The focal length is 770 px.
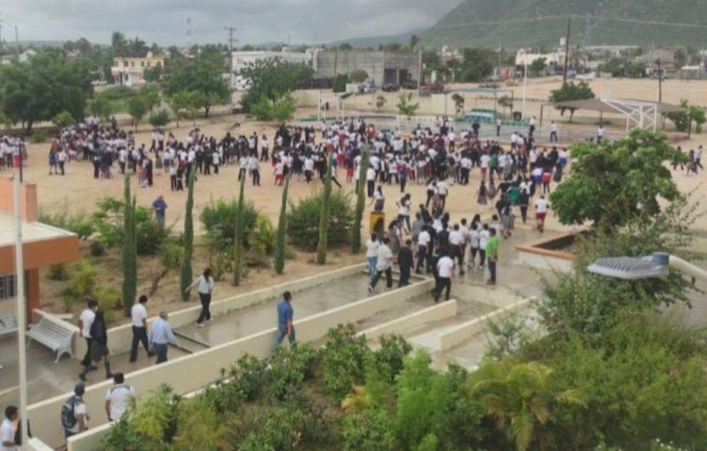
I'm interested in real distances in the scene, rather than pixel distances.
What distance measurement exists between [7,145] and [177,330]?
65.1 feet

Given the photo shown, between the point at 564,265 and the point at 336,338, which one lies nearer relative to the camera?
the point at 336,338

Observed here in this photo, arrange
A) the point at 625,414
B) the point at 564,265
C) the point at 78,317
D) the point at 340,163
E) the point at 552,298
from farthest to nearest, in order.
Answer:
1. the point at 340,163
2. the point at 564,265
3. the point at 78,317
4. the point at 552,298
5. the point at 625,414

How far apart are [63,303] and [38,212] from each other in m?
2.94

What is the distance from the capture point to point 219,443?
834cm

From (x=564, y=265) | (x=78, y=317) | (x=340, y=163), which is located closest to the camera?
(x=78, y=317)

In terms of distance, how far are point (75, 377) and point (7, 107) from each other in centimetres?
3171

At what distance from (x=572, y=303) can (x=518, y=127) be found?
3666cm

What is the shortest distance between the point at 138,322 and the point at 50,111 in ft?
106

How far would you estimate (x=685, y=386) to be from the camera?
8.27 m

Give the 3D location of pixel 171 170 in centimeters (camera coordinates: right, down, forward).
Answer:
(-589, -180, 2483)

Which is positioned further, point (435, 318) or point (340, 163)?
point (340, 163)

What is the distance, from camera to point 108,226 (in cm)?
1639

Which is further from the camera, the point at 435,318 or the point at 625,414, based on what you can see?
the point at 435,318

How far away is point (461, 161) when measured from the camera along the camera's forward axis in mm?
25750

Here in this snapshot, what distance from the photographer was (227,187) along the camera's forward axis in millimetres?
25594

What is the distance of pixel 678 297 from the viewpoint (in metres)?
11.2

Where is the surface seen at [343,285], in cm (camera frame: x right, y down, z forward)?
(-21, 123, 1569)

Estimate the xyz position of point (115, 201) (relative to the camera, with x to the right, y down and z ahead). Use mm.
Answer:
(-5287, -536, 16984)

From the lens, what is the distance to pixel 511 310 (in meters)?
12.1

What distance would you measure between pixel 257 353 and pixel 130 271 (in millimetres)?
2827

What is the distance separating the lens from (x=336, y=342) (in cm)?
1059

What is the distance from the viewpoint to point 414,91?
75.4 m
